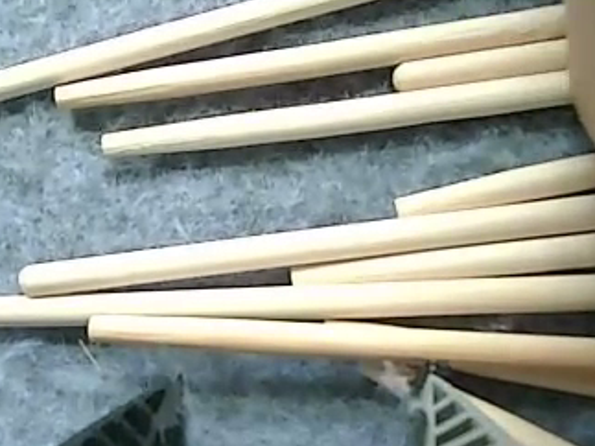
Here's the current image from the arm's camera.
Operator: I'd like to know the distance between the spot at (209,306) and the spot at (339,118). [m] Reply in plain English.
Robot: The segment joining the spot at (209,306) and the spot at (339,118) has a length of 0.039 m.
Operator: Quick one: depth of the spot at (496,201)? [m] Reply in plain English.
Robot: In camera coordinates, the spot at (496,201) has a depth of 0.138 m.
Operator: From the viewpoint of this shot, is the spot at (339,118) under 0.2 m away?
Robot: yep
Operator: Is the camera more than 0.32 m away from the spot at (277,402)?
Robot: nope
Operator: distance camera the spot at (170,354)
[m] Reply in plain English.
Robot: The spot at (170,354) has a depth from the camera of 0.143 m.
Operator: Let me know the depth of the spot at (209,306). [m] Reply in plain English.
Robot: In camera coordinates, the spot at (209,306) has a depth of 0.138 m.
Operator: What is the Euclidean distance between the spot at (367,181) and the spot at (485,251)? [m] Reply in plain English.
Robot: Straight-line distance, the spot at (367,181) to the spot at (485,251): 0.023 m.
